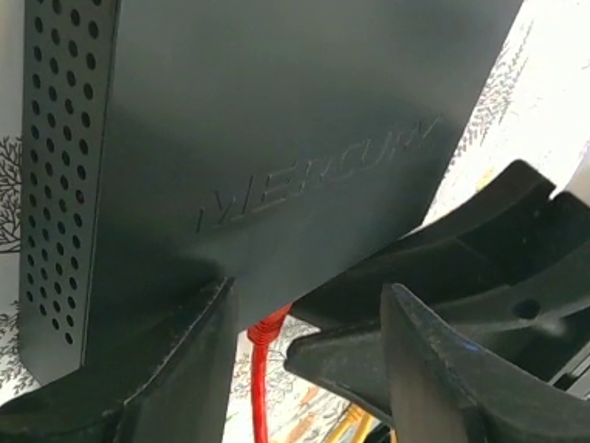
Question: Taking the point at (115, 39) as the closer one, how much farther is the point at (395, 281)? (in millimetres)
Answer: 144

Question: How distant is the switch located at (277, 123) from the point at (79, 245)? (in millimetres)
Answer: 47

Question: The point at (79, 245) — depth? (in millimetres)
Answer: 113

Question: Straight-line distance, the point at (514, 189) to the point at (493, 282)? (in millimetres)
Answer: 38

